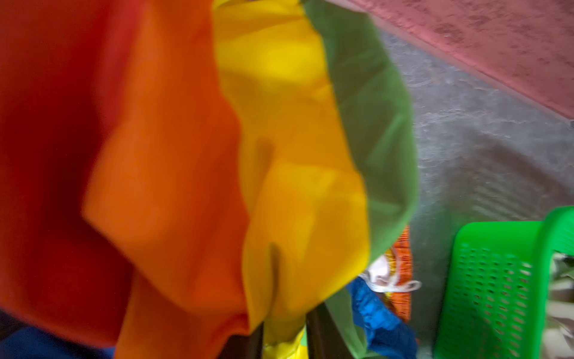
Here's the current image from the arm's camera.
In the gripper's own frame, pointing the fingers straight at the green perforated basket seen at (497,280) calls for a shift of 23.7 cm to the right and 10.7 cm down.
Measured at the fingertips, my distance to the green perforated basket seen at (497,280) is 27.5 cm.
